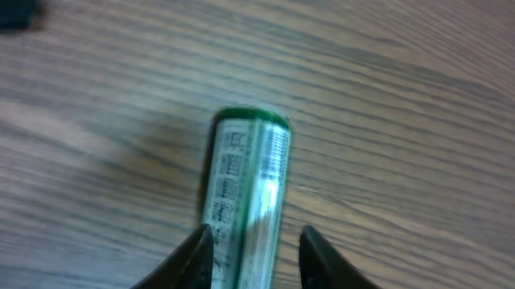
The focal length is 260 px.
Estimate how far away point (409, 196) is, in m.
0.184
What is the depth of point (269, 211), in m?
0.116
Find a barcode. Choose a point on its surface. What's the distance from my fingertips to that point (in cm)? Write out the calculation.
Where the fingertips would meet: pixel (254, 239), depth ≈ 9.5 cm
Barcode: pixel (276, 136), depth ≈ 12.3 cm
Forward = object depth - fingertip depth = 12.3 - 9.5 = 2.8 cm
Right of the fingertips ≈ 1.0 cm
Down from the fingertips ≈ -3.8 cm
Straight-line distance = sqrt(forward^2 + right^2 + down^2) = sqrt(2.8^2 + 1.0^2 + (-3.8)^2) = 4.8 cm
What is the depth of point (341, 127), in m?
0.171
